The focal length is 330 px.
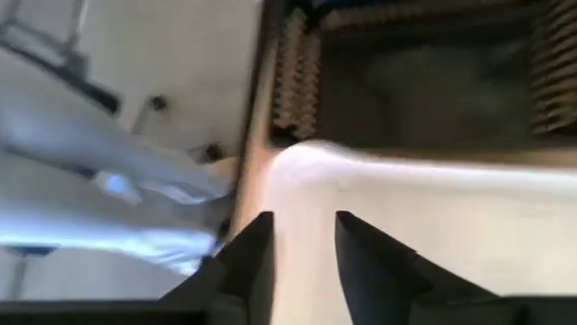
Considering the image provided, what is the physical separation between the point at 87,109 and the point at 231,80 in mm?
719

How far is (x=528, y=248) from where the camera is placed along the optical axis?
0.571ft

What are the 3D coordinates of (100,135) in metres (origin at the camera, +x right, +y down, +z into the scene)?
(-0.372, -0.054, 0.634)

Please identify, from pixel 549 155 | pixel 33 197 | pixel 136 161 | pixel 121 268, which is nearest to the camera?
pixel 549 155

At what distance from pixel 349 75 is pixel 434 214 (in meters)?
0.12

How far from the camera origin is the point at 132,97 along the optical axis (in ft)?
4.81

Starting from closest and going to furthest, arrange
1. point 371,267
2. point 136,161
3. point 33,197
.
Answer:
point 371,267, point 33,197, point 136,161

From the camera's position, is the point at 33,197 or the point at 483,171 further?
the point at 33,197

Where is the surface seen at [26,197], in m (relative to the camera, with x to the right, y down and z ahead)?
(-0.416, 0.056, 0.498)

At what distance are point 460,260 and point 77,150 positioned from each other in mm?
647

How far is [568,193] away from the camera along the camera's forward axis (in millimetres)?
174

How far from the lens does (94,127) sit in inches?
24.44

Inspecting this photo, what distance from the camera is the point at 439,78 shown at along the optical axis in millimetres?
234

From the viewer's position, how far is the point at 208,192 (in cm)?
100.5

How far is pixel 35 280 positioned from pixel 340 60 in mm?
1628

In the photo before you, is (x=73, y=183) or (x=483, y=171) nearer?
(x=483, y=171)

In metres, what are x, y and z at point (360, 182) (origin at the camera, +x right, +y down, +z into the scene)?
(0.045, 0.013, 0.210)

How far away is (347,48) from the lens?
0.866 feet

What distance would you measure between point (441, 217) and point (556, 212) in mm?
54

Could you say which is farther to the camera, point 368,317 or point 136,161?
point 136,161

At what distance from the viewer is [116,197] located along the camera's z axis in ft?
2.29

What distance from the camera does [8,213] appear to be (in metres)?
0.48
